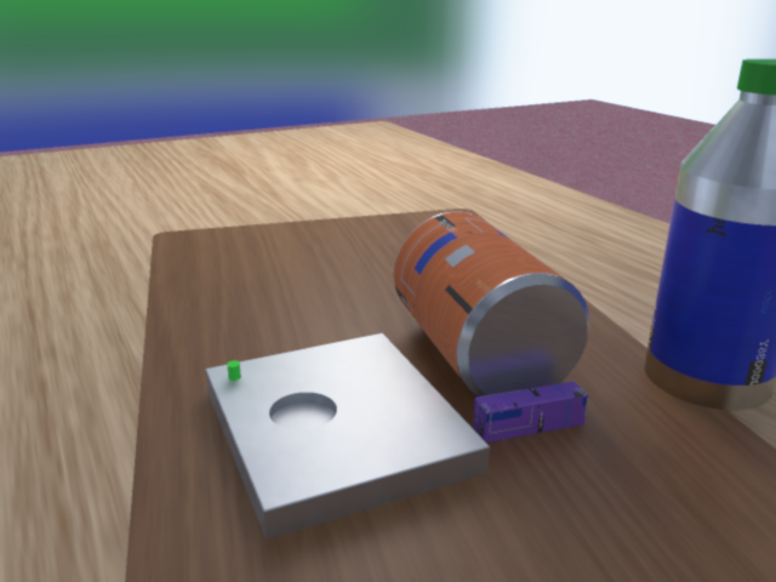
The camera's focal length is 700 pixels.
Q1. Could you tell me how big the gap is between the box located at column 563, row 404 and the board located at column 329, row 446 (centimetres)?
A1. 1.0 cm

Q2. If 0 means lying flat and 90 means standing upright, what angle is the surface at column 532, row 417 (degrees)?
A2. 90°

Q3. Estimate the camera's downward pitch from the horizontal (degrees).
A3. 24°

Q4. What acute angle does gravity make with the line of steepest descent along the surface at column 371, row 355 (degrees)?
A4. 90°

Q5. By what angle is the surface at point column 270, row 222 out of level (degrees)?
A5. 1°

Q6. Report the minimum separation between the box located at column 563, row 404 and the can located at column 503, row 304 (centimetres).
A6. 0.9 cm

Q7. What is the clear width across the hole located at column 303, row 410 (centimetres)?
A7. 3.3 cm

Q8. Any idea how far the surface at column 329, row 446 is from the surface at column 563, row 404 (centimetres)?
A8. 11.7 cm

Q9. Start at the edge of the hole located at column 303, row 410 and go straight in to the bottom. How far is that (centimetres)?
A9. 0.6 cm

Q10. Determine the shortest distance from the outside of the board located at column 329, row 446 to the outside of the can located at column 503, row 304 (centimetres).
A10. 1.4 cm

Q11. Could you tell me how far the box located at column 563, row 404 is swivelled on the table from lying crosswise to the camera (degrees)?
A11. 17°

